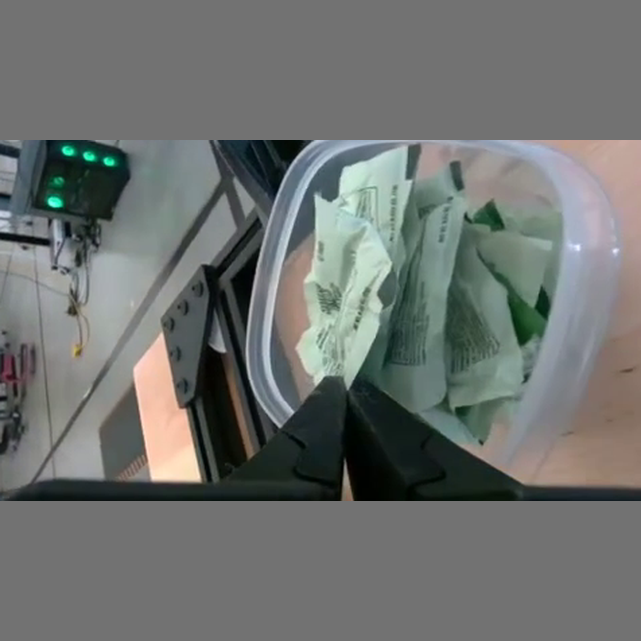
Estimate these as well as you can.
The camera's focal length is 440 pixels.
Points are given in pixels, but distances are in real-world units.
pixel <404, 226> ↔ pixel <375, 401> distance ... 4.5 cm
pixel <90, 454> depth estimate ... 294.4 cm
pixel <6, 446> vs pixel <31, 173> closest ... pixel <31, 173>
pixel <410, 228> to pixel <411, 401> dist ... 4.3 cm
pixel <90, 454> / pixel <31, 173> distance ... 188.8 cm
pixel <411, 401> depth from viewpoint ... 10.8 cm
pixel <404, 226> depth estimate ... 10.9 cm
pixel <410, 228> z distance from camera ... 10.9 cm
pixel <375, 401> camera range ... 9.1 cm
